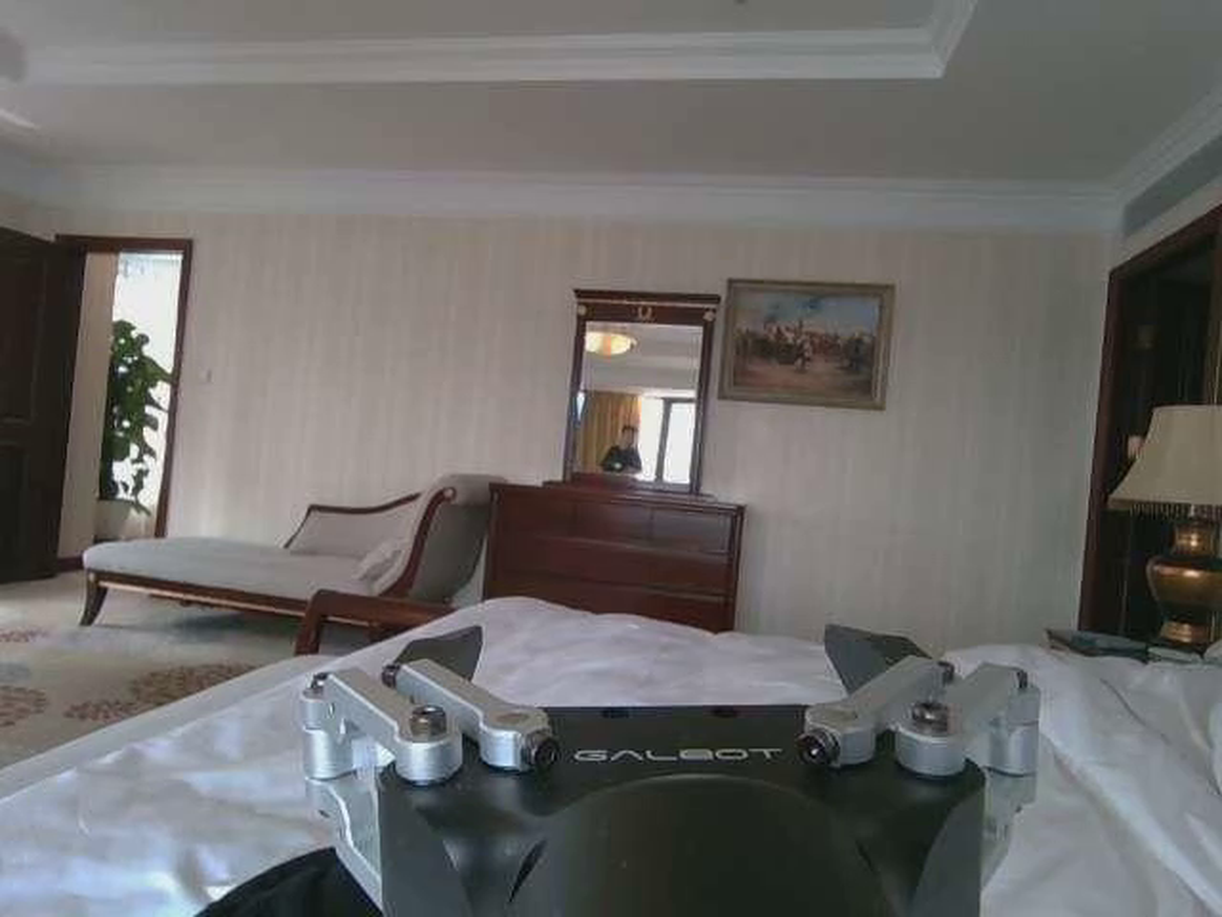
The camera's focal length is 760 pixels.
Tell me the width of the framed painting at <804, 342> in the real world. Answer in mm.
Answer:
approximately 761 mm
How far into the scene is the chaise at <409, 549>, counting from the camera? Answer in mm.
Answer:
approximately 3194 mm
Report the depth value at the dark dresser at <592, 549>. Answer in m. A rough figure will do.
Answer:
approximately 3.32 m
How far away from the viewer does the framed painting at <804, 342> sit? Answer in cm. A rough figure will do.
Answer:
approximately 361 cm
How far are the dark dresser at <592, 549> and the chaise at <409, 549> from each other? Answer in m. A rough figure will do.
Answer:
approximately 0.78 m
